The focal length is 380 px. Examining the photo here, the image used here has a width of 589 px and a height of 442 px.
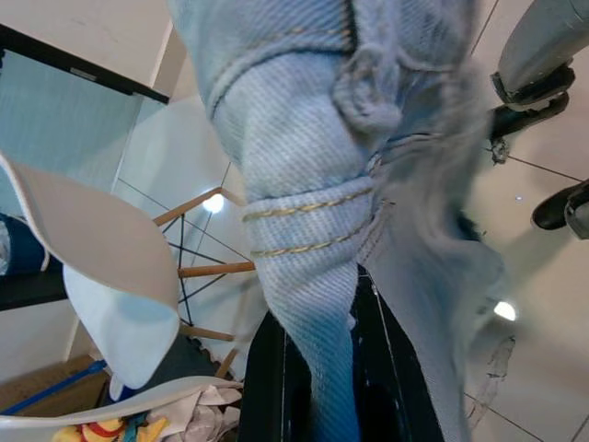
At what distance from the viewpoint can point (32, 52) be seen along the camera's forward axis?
36.14 inches

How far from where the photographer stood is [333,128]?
0.215 feet

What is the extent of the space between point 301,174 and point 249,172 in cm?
1.0

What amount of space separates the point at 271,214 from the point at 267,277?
0.038ft

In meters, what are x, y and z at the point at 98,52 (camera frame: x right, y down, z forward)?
(-0.544, -0.466, 1.011)

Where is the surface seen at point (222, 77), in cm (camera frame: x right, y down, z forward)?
(-1.4, -2.7, 7.1)

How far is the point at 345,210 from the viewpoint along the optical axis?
0.067 meters

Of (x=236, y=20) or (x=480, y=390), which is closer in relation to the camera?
(x=236, y=20)

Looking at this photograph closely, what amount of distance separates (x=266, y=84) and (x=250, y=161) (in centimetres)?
1.4

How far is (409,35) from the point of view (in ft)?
0.269

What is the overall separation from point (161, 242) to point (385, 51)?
784 mm

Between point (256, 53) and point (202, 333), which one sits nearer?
point (256, 53)

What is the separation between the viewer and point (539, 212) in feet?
2.585

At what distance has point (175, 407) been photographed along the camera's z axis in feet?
1.926

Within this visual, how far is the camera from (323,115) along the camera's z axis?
65mm

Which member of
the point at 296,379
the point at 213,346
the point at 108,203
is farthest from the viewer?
the point at 213,346

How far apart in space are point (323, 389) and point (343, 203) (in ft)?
0.111

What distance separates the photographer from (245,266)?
92.0 centimetres

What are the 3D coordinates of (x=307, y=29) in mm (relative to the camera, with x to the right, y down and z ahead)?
(2, -33, 64)

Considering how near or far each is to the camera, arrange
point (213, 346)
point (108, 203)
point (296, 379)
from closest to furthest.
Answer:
point (296, 379), point (108, 203), point (213, 346)

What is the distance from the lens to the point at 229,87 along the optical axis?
2.76 inches

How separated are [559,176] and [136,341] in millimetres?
987

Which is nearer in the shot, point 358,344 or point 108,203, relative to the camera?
point 358,344
